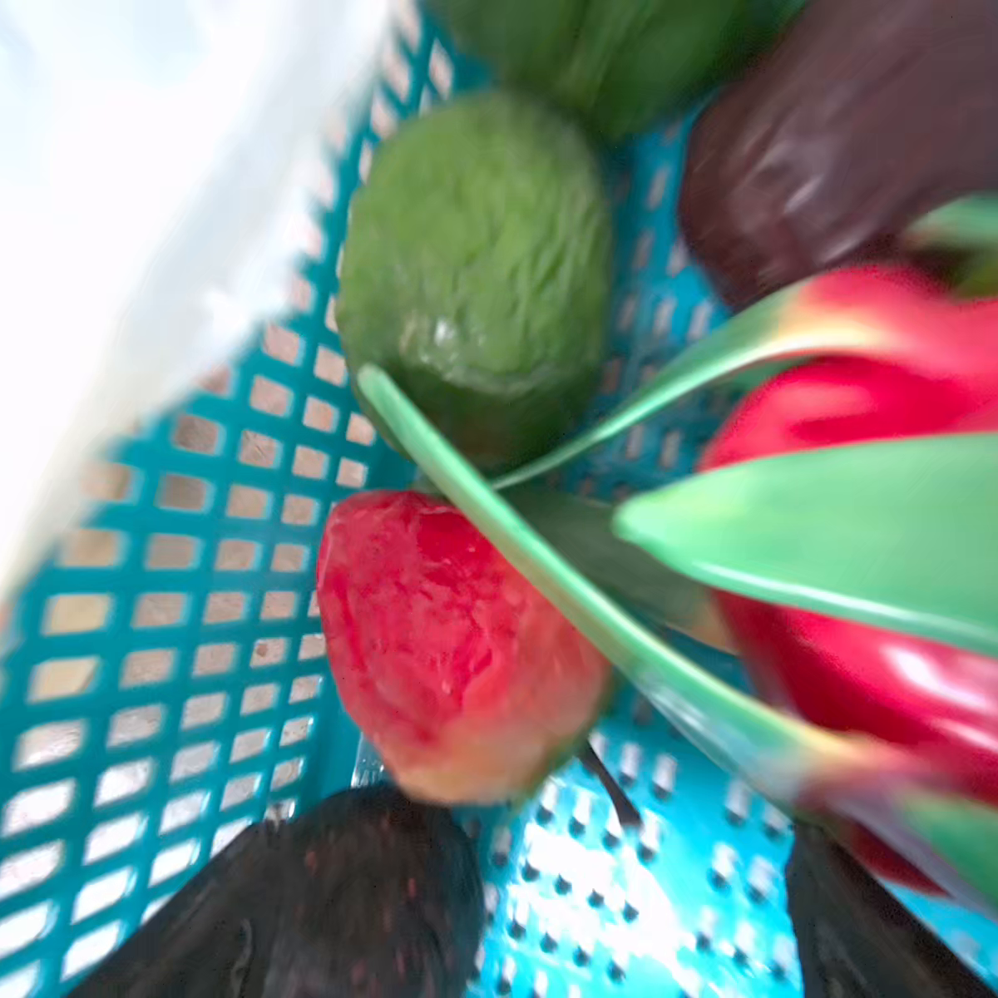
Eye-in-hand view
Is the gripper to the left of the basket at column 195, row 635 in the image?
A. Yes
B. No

B. No

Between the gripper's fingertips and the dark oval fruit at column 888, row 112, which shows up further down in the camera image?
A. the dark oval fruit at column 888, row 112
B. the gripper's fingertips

B. the gripper's fingertips

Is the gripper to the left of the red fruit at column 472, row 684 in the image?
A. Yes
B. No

B. No

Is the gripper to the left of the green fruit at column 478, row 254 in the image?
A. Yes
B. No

B. No

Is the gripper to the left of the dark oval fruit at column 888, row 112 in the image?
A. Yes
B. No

A. Yes

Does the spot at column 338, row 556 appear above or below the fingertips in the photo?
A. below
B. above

B. above

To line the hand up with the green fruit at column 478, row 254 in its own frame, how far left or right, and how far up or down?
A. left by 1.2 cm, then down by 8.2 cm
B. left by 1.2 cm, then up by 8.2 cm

B. left by 1.2 cm, then up by 8.2 cm

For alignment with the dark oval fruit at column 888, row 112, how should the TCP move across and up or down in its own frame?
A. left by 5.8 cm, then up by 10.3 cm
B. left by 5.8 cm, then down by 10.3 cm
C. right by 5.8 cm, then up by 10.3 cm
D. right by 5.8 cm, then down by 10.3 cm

C. right by 5.8 cm, then up by 10.3 cm

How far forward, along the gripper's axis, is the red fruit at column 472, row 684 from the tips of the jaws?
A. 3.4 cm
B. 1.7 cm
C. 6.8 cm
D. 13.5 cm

B. 1.7 cm

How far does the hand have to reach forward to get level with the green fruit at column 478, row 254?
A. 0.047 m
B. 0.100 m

A. 0.047 m

